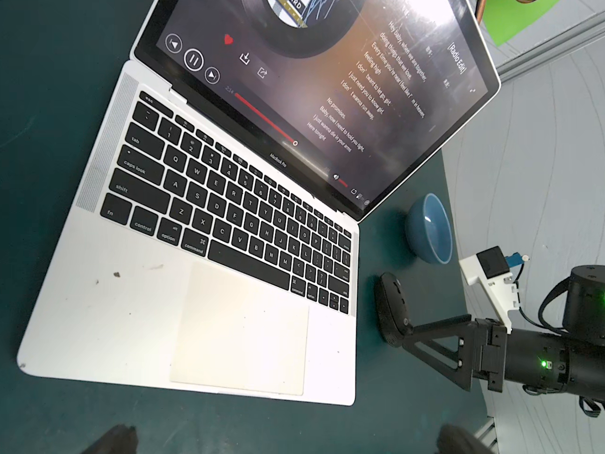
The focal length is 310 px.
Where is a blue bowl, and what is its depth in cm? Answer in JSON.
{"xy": [422, 231], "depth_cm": 51.2}
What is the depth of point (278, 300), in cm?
30.0
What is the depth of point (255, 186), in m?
0.302
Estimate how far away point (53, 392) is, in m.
0.176
